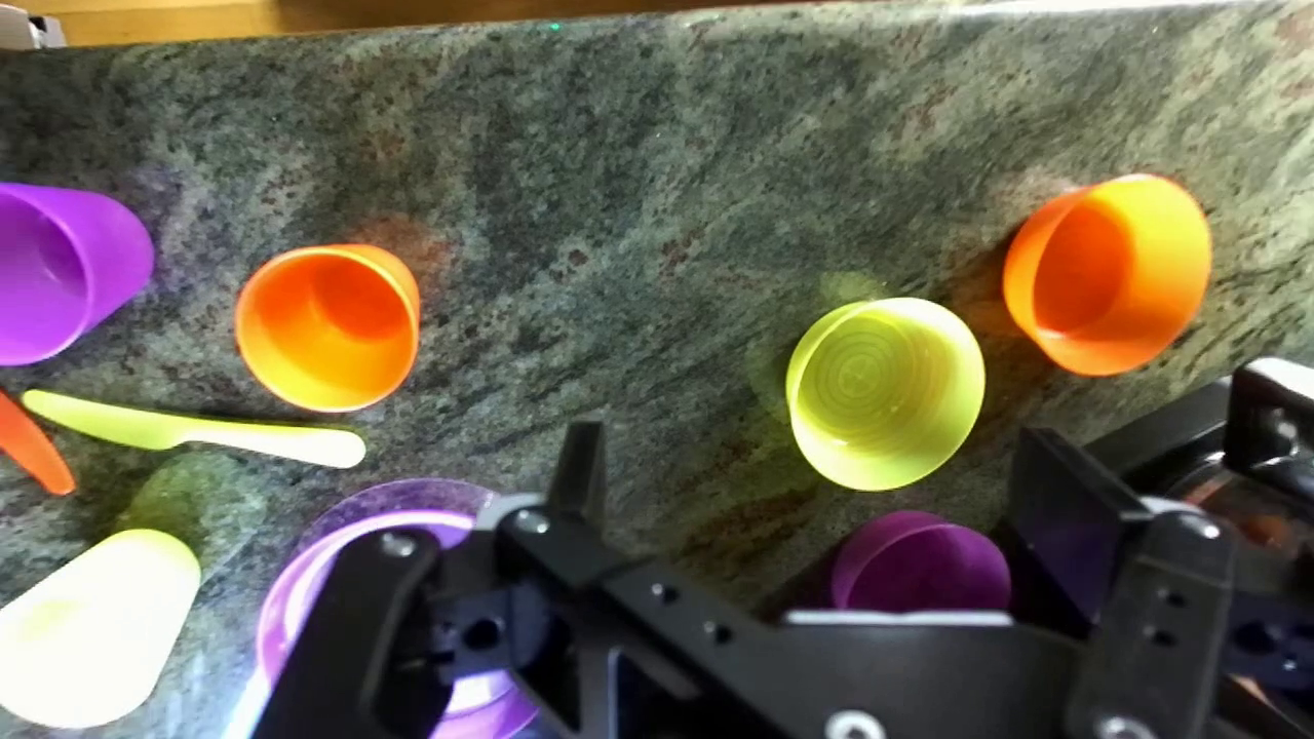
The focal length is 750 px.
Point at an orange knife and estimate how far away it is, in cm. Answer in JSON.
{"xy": [25, 442], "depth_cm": 41.0}
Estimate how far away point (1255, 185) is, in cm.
49.7
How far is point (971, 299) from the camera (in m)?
0.487
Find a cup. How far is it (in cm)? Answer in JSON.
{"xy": [887, 367], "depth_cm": 48.6}
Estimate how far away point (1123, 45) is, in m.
0.452
